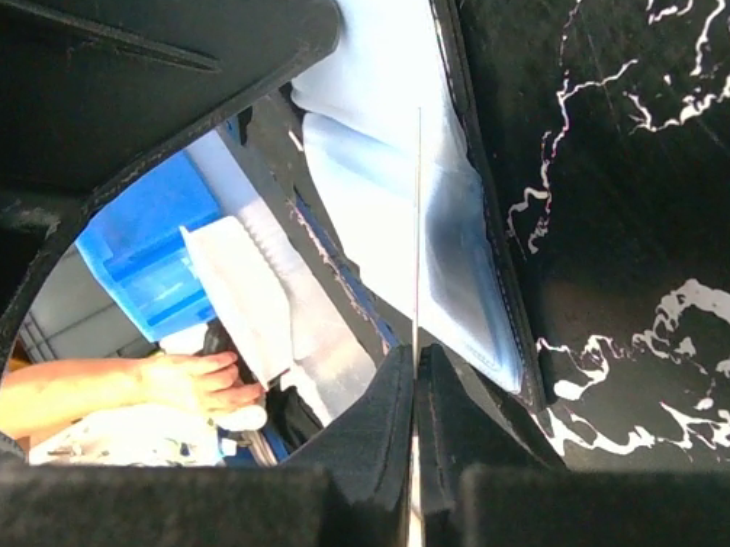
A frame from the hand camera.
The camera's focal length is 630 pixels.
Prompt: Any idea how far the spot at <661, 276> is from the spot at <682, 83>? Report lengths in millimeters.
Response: 40 millimeters

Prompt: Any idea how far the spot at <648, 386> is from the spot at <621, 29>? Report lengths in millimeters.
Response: 81 millimeters

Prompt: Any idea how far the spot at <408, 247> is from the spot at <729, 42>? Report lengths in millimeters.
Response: 120 millimeters

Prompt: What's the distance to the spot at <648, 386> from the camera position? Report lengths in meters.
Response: 0.137 meters

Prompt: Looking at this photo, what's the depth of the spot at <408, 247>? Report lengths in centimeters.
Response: 19.2 centimeters

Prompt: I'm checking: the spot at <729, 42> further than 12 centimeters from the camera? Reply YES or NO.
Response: NO

